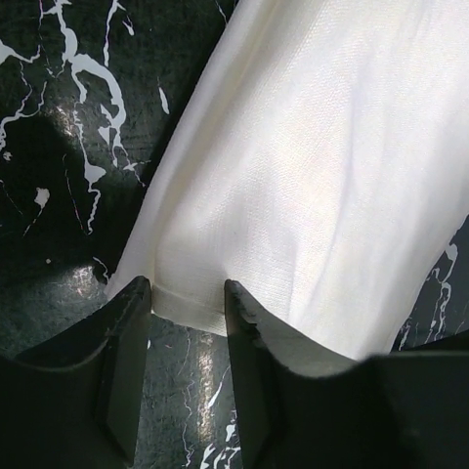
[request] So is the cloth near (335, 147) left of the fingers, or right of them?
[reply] Right
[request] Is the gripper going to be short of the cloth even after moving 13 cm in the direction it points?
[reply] No
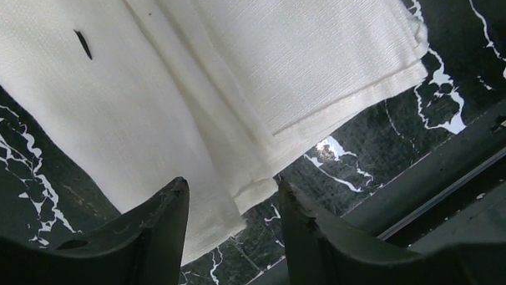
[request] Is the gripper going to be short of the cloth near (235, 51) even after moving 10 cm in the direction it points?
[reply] No
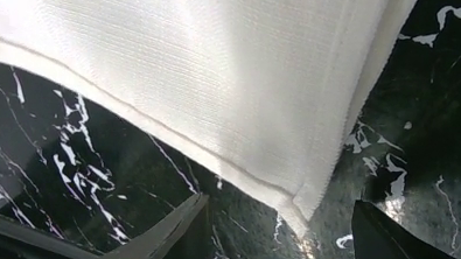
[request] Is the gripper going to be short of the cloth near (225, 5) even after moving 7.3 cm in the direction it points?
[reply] No
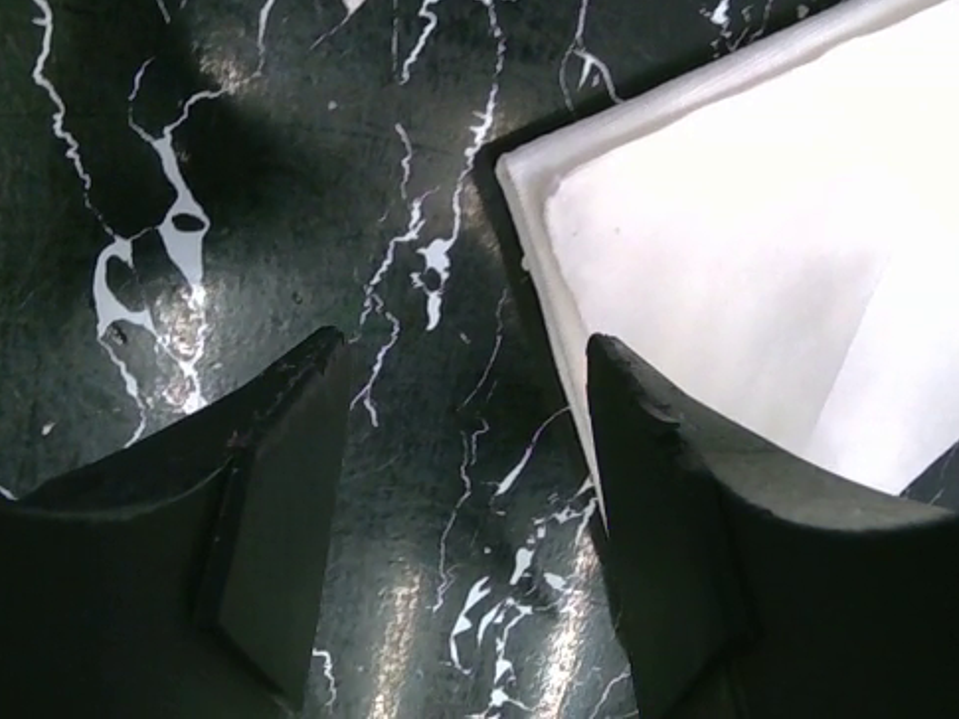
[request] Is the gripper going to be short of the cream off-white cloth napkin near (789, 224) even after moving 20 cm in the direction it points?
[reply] No
